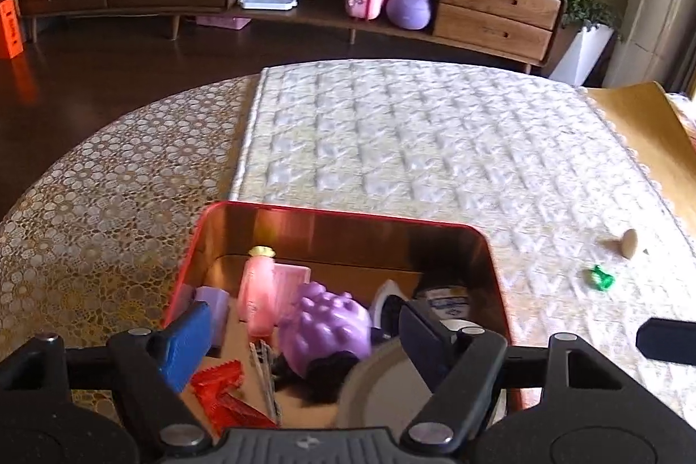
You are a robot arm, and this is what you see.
| the plastic bottle seen at (256, 289) grip opening | 2.2cm. |
| more distant: the plastic bottle seen at (256, 289) or the purple toy seen at (325, 325) | The plastic bottle. |
| true distance the plastic bottle seen at (256, 289) to the purple toy seen at (325, 325) | 6.1cm. |
